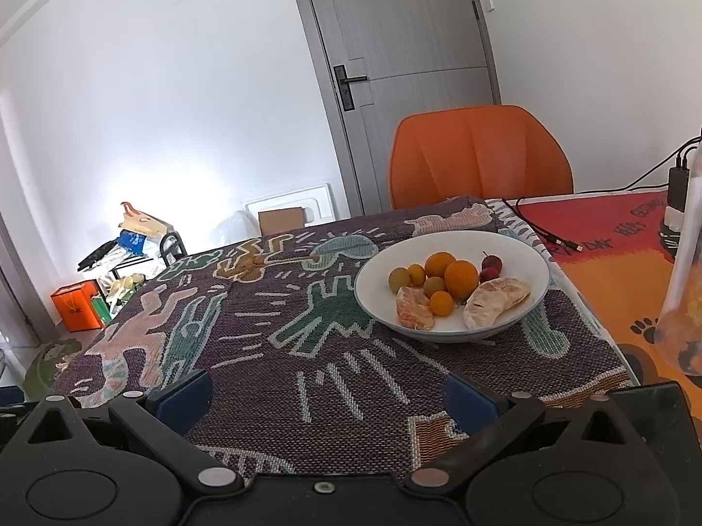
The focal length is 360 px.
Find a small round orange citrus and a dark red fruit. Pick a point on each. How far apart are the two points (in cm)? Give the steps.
Small round orange citrus: pixel (461, 277), depth ~ 34.9 cm
Dark red fruit: pixel (489, 274), depth ~ 36.2 cm
Offset across the image ~ 3.8 cm
Depth offset = 36.2 - 34.9 = 1.3 cm
Distance = sqrt(offset across the image**2 + depth offset**2) = sqrt(3.8**2 + 1.3**2) = 4.0 cm
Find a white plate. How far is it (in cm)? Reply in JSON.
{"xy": [524, 263], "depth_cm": 35.3}
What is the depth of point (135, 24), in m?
1.42
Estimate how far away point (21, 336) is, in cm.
227.2
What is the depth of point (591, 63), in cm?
70.0
